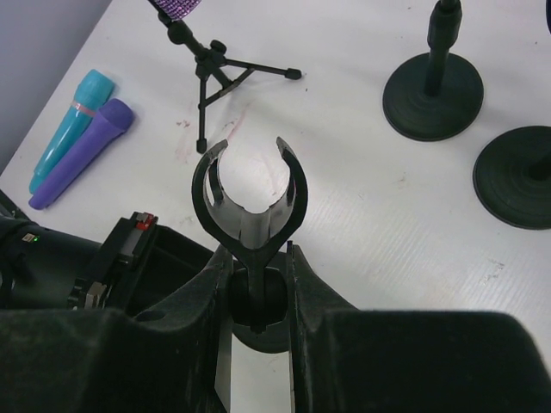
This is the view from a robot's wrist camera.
Input: Now determine: pixel (x=491, y=70) or pixel (x=186, y=71), which is farther from the camera?
Output: pixel (x=186, y=71)
